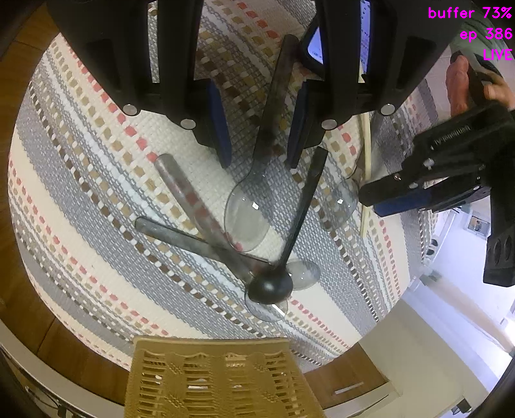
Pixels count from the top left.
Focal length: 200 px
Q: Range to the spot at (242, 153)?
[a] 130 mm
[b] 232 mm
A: [a] 130 mm
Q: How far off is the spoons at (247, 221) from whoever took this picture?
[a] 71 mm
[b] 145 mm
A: [b] 145 mm
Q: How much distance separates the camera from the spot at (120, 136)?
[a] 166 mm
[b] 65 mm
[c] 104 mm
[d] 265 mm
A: [c] 104 mm
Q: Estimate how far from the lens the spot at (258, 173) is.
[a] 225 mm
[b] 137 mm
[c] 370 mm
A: [b] 137 mm
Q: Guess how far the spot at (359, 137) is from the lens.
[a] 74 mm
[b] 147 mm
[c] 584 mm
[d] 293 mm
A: [b] 147 mm
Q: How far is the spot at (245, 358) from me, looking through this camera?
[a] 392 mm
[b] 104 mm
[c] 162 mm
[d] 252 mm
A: [c] 162 mm
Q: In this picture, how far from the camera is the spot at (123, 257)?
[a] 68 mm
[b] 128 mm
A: [b] 128 mm
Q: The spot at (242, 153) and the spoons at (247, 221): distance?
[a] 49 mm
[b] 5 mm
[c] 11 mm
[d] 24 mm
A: [a] 49 mm
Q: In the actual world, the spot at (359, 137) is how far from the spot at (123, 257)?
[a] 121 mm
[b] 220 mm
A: [b] 220 mm
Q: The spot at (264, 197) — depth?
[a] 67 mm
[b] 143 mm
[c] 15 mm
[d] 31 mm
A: [b] 143 mm
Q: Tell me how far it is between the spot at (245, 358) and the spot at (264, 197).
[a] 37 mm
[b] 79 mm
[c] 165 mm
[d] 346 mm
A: [c] 165 mm
